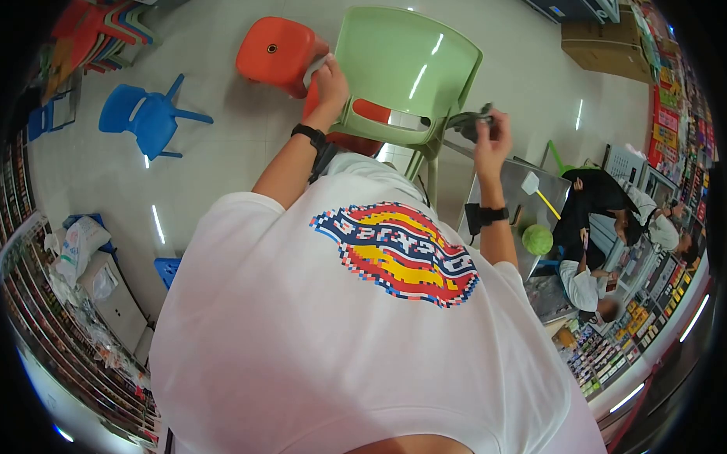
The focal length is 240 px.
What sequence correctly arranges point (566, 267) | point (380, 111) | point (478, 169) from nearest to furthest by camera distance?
1. point (478, 169)
2. point (380, 111)
3. point (566, 267)

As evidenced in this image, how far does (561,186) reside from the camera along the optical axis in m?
1.628

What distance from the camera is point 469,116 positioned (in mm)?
407

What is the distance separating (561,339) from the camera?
1632mm

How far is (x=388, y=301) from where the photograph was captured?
0.698ft

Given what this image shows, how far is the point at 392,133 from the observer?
0.520 m

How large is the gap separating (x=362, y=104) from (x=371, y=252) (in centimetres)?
70.5

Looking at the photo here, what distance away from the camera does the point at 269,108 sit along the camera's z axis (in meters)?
1.214

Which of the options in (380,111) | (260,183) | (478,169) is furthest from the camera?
(380,111)

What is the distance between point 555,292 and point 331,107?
284.2cm

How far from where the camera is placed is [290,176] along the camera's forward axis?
35.9 centimetres

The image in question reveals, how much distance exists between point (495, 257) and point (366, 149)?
59.7cm

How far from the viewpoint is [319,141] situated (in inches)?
16.32

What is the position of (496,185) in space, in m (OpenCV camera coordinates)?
(0.257, -0.079, 0.407)

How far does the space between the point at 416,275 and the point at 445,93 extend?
475 mm

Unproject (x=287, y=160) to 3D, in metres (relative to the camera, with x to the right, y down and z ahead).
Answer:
(-0.125, -0.109, 0.367)

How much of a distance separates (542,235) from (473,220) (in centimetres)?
89.4

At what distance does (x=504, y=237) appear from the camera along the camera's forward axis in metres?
0.408

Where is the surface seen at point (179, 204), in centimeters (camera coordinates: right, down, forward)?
(-136.5, -16.3, 138.2)

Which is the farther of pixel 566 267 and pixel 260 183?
pixel 566 267

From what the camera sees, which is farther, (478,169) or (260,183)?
(478,169)

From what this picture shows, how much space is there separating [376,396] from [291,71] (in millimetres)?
1069
